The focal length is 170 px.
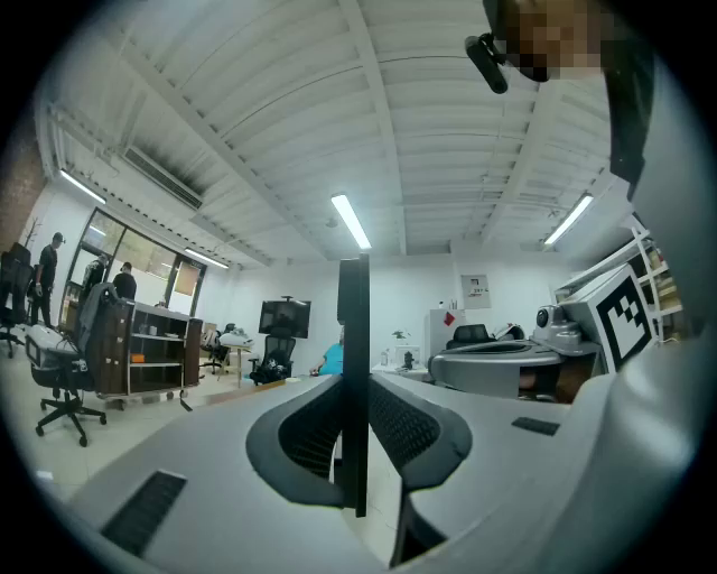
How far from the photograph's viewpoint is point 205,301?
3.50 metres

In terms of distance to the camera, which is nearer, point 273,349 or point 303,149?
point 303,149

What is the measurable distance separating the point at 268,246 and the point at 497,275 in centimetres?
467.8

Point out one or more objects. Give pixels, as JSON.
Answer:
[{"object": "thin dark plate", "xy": [352, 314]}]

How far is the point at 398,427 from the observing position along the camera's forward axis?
7.4cm

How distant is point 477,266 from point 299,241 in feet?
11.26

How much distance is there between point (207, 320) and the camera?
350.8 cm

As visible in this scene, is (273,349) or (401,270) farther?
(401,270)

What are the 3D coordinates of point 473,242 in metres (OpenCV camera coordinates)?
(2.128, -0.769, 2.753)

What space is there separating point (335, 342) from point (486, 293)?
2.78m

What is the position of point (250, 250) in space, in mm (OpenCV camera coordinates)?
(-2626, -806, 3626)

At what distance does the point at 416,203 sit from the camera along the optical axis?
78.07 inches

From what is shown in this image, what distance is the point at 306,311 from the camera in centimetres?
305.7

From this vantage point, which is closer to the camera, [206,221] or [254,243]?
[206,221]

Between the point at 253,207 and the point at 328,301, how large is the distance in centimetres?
217.9

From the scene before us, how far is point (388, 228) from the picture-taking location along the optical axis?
110.11 inches

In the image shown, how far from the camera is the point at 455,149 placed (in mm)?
1378

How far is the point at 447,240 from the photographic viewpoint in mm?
2955
